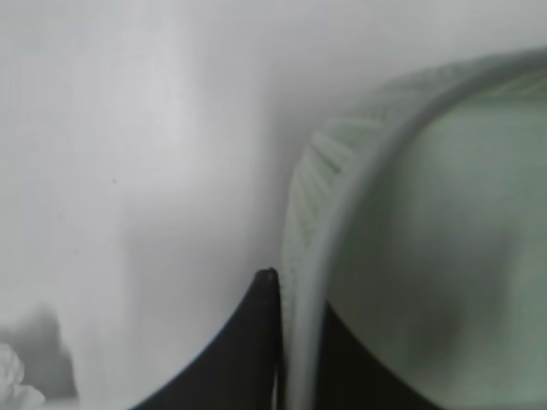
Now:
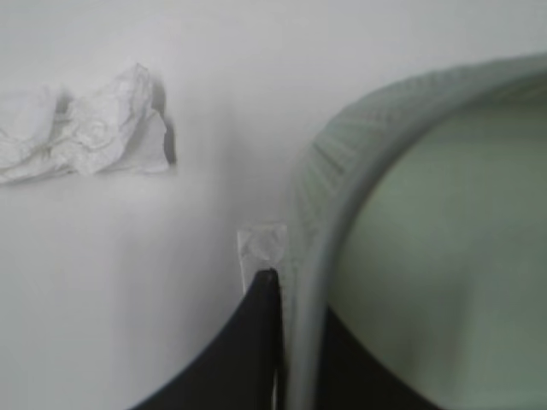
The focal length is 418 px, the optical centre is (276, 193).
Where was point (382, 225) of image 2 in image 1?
out of view
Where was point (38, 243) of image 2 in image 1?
out of view
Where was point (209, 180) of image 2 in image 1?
out of view
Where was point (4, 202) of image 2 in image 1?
out of view
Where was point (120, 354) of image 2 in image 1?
out of view
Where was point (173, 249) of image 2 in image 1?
out of view
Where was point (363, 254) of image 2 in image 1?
out of view
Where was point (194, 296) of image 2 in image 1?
out of view
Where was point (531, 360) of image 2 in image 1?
out of view
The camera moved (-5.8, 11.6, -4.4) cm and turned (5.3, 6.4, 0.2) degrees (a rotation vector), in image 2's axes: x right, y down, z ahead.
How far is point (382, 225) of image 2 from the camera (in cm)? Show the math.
Same point in image 1: out of view, so can't triangulate
Depth by eye ≈ 16.3 cm
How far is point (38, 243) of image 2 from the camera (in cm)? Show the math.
Same point in image 1: out of view, so can't triangulate
Depth by eye ≈ 18.8 cm
